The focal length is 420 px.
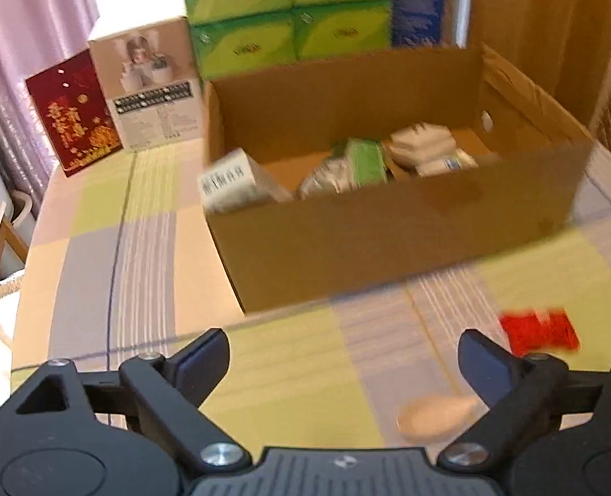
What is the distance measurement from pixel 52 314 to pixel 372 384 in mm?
337

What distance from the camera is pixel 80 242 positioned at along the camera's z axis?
17.90 inches

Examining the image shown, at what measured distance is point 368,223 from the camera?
31.0 cm

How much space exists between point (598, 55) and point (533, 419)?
1.13 metres

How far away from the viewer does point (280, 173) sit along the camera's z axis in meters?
0.49

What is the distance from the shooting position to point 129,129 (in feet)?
1.75

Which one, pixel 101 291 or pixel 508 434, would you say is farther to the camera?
pixel 101 291

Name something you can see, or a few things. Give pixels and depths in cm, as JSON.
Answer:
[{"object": "red gift box", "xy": [73, 113], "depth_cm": 48.0}, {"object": "pale wooden spoon", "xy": [437, 416], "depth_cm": 28.7}, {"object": "open cardboard box", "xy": [398, 230], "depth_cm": 32.4}, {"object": "white product box", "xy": [152, 85], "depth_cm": 49.2}, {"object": "red packet", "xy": [538, 330], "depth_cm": 30.8}, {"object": "green packet", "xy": [365, 160], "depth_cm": 37.9}]

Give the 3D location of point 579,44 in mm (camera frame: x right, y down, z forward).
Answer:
(647, -488, 752)

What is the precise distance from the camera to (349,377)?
32.7 cm

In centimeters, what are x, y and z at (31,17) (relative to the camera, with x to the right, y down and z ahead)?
(-96.5, -76.3, 103.6)

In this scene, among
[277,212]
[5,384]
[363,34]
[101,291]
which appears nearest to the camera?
[277,212]

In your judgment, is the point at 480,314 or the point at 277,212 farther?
the point at 480,314

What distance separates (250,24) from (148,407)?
497 millimetres

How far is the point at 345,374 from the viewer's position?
12.97 inches

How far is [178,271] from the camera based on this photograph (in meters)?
0.42

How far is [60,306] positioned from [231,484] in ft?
1.40

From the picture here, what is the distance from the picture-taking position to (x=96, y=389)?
0.09 metres
